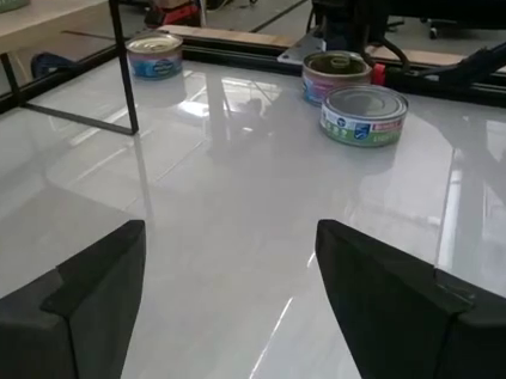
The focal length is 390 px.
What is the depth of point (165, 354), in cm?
22.8
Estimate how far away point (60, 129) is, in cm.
46.8
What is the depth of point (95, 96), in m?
0.541
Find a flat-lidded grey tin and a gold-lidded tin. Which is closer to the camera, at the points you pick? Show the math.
Flat-lidded grey tin: pixel (363, 109), depth ≈ 39.7 cm
Gold-lidded tin: pixel (335, 68), depth ≈ 47.9 cm
Comparison: 39.7 < 47.9
Closer: flat-lidded grey tin
